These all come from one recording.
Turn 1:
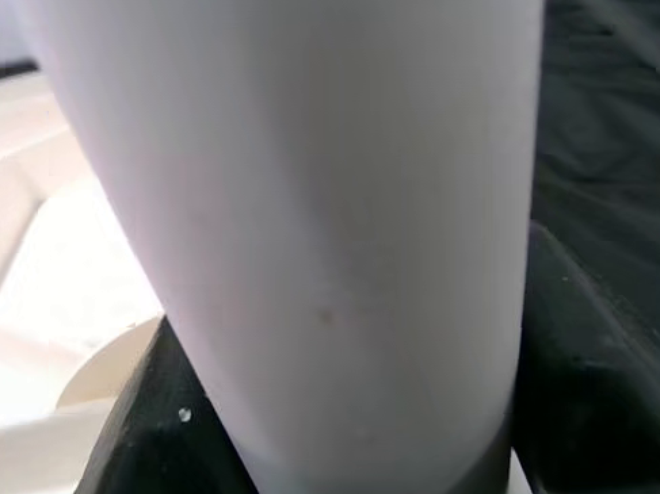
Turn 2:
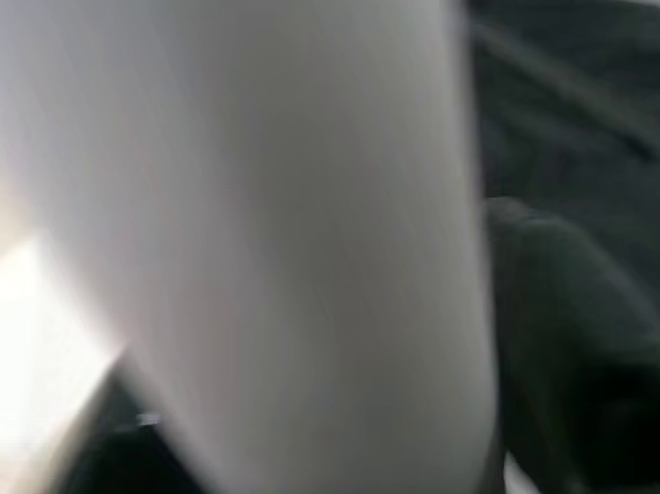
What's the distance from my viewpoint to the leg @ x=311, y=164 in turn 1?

Depth: 0.050 meters.

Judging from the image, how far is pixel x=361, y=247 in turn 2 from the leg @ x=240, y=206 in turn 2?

Around 0.016 meters, point to point.

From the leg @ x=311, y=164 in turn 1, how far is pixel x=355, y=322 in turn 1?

roughly 0.019 meters

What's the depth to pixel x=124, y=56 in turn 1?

Looks like 0.047 meters.

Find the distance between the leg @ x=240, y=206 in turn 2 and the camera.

I'd say 0.063 meters.

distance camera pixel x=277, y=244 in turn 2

0.065 meters or so.

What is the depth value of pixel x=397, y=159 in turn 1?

Somewhere near 0.051 meters.

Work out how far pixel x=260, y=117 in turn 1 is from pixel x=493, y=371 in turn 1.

approx 0.036 meters

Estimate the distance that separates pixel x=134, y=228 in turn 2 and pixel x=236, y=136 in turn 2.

That's roughly 0.016 meters.

